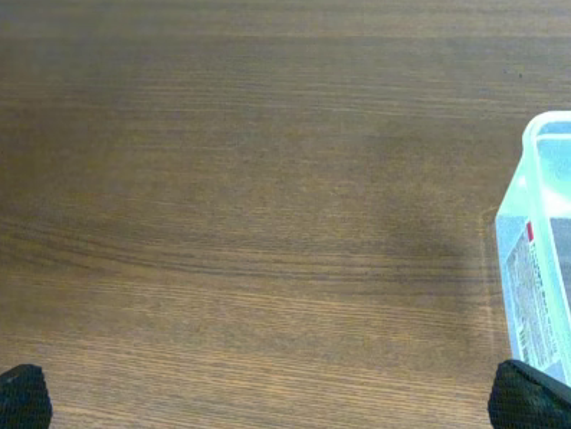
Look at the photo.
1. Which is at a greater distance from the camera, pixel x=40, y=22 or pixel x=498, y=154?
It's pixel x=40, y=22.
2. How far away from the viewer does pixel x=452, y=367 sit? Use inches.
Roughly 11.9 inches from the viewpoint.
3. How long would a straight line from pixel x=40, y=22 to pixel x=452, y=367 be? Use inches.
Best guess: 22.1 inches.
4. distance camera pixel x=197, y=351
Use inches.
Estimated at 12.6 inches.
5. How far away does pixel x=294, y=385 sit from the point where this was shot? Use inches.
Somewhere near 12.0 inches.
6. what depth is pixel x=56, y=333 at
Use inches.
13.2 inches or so.
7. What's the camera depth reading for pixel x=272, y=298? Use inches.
I'd estimate 13.2 inches.
